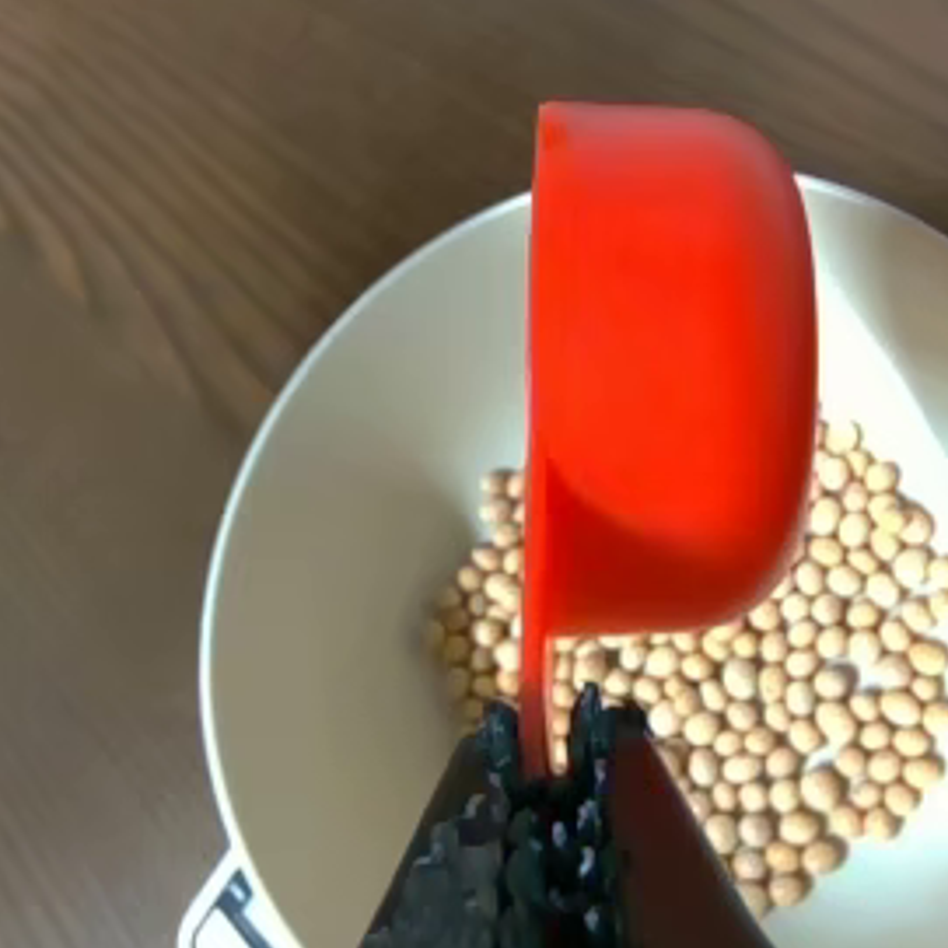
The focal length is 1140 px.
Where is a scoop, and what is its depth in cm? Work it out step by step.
Position in the image: (676, 327)
Edges: (529, 438), (809, 444)
Apparent span = √((809 - 529)² + (444 - 438)²) = 280 px
True span ≈ 2.5 cm
Depth = focal length × true span / apparent span = 1140 × 2.5 / 280 = 10.2 cm
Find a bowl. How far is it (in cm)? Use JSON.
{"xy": [925, 928], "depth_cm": 19.1}
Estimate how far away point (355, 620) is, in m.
0.252
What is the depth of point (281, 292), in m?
0.383
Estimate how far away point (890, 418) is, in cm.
23.5
